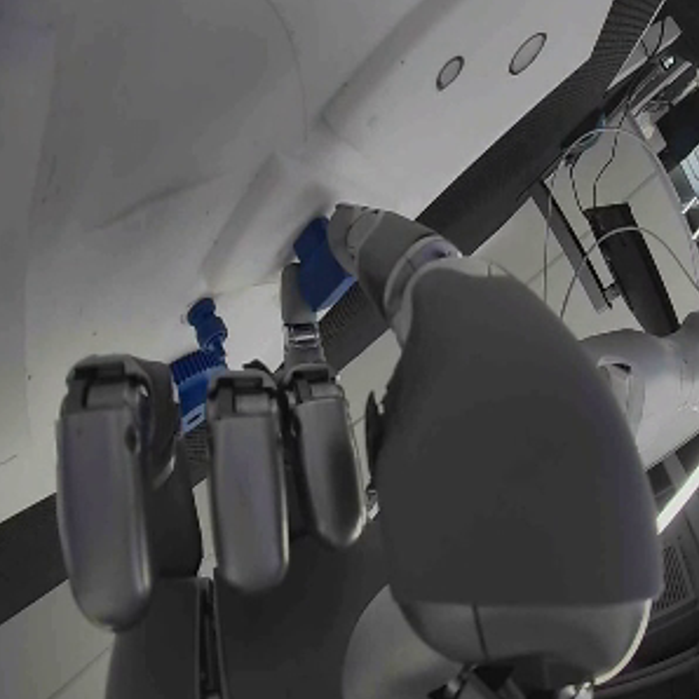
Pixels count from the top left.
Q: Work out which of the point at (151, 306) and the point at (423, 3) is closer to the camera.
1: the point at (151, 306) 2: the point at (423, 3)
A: 2: the point at (423, 3)
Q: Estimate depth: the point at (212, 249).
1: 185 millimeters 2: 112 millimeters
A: 2: 112 millimeters
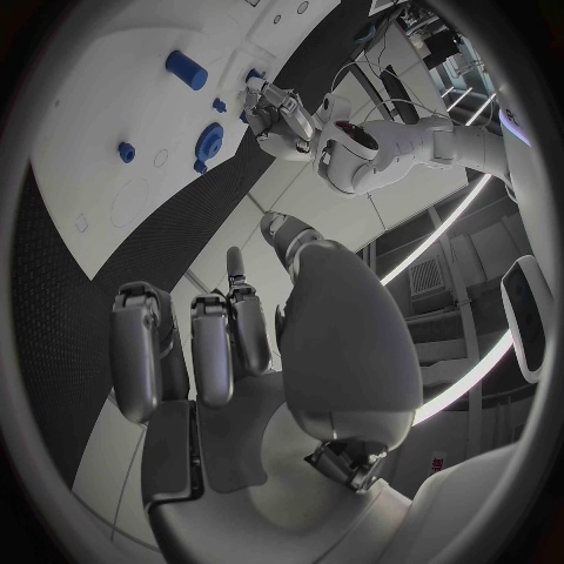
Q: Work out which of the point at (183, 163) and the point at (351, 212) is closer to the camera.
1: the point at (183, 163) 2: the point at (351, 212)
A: 1: the point at (183, 163)
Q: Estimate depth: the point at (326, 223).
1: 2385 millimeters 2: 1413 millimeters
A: 2: 1413 millimeters
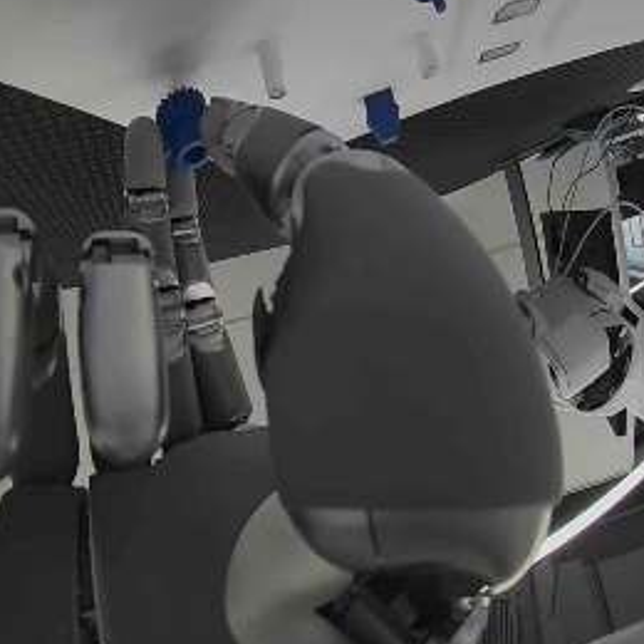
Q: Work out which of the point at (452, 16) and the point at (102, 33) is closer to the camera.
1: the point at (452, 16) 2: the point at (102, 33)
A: 2: the point at (102, 33)
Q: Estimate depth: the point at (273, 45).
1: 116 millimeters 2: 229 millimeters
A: 1: 116 millimeters
